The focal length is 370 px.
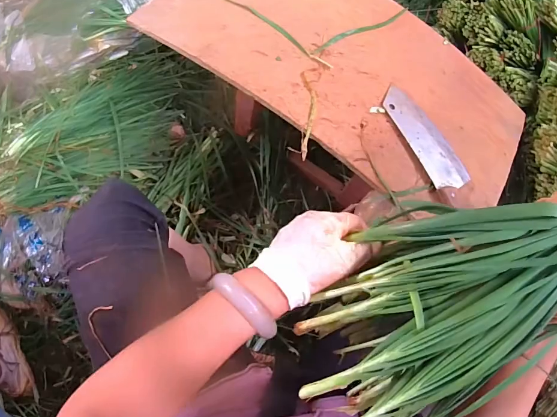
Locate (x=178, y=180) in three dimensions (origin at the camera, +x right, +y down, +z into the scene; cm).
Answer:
(-21.1, -6.3, 76.8)

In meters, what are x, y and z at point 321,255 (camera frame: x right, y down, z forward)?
(0.038, 0.040, 0.318)

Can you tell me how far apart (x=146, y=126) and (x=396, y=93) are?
0.528 metres

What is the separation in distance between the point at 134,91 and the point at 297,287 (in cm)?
64.7

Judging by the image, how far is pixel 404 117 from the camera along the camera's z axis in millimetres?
546

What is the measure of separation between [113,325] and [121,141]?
1.597ft

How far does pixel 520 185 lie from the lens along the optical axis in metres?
0.659

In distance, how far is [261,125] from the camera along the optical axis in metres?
0.821

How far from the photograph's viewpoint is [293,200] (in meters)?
0.860

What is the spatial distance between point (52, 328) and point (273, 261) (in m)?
0.667

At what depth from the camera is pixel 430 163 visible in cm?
52.5

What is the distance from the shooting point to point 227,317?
0.300 meters

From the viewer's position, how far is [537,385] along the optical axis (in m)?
0.267

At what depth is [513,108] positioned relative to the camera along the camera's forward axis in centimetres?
61.7

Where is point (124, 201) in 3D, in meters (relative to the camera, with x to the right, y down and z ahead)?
(-0.190, -0.012, 0.433)

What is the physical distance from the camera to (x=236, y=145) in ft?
2.748
